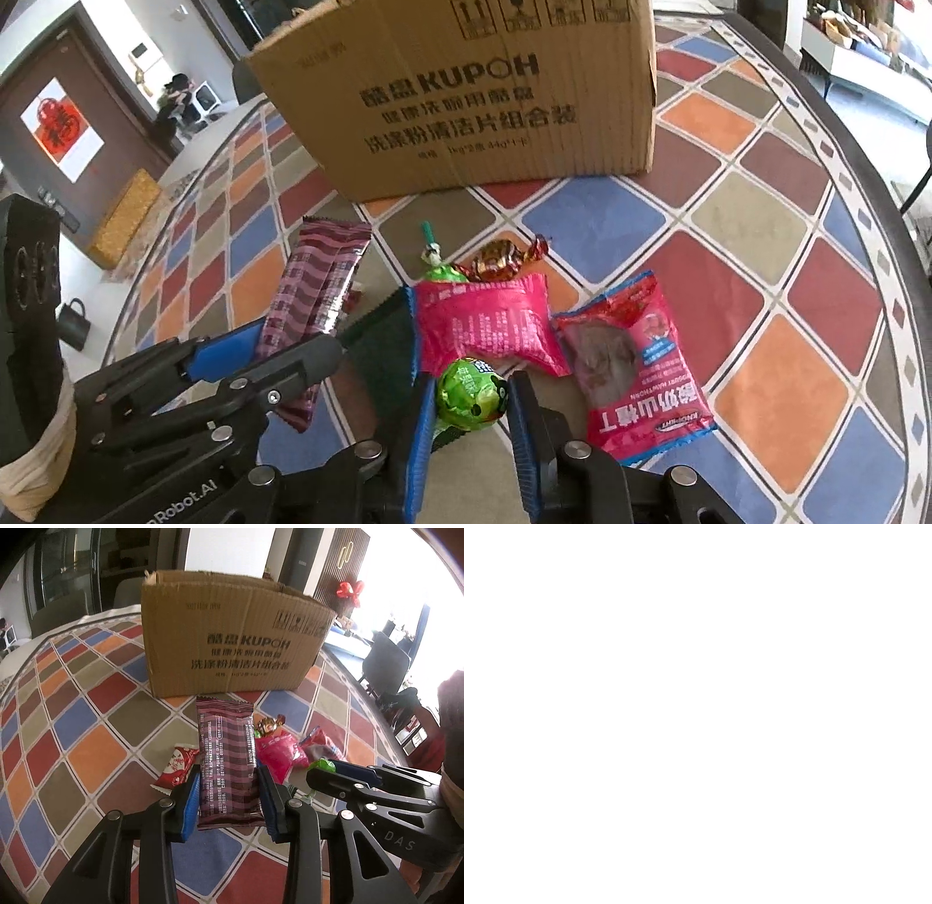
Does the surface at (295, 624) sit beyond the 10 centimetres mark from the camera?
yes
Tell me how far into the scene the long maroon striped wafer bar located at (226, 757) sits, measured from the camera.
12 centimetres or so.
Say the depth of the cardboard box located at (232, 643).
It's 18 centimetres away.
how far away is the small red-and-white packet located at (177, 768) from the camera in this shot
16 centimetres or so.
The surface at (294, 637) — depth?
It's roughly 19 centimetres from the lens.
